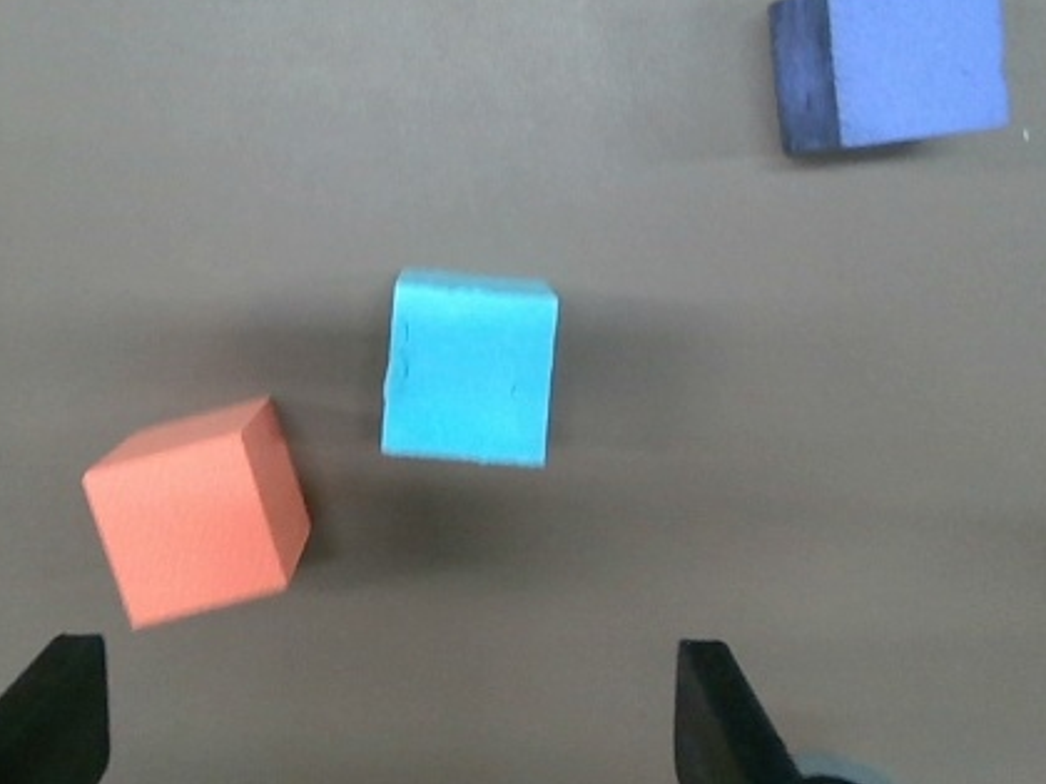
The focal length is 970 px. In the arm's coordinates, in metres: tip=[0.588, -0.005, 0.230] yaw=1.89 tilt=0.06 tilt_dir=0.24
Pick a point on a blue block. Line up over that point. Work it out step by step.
Blue block: at (466, 387)
Where the gripper would land: (429, 396)
Error right in the picture ≈ 0.014 m
Error up in the picture ≈ 0.004 m
Picture right, in the arm's axes = (cos(yaw), sin(yaw)) = (cos(1.89), sin(1.89)) = (-0.314, 0.949)
Picture up, in the arm's axes = (-sin(yaw), cos(yaw)) = (-0.949, -0.314)
Move = error right × picture right + error up × picture up = 0.014 × (-0.314, 0.949) + 0.004 × (-0.949, -0.314) = (-0.008, 0.012) m
New position = tip + move = (0.588, -0.005) + (-0.008, 0.012) = (0.580, 0.007) m
Distance to move = √((-0.008)² + 0.012²) = 0.014 m
Lined up before the move (within 0.02 m)? 0.014 < 0.02, so yes
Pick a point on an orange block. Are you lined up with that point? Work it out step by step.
Orange block: at (195, 504)
Where the gripper would land: (429, 396)
Error right in the picture ≈ -0.084 m
Error up in the picture ≈ -0.037 m
Picture right, in the arm's axes = (cos(yaw), sin(yaw)) = (cos(1.89), sin(1.89)) = (-0.314, 0.949)
Picture up, in the arm's axes = (-sin(yaw), cos(yaw)) = (-0.949, -0.314)
Move = error right × picture right + error up × picture up = -0.084 × (-0.314, 0.949) + (-0.037) × (-0.949, -0.314) = (0.061, -0.068) m
New position = tip + move = (0.588, -0.005) + (0.061, -0.068) = (0.649, -0.073) m
Distance to move = √(0.061² + (-0.068)²) = 0.091 m
Lined up (within 0.02 m)? 0.091 ≥ 0.02, so no
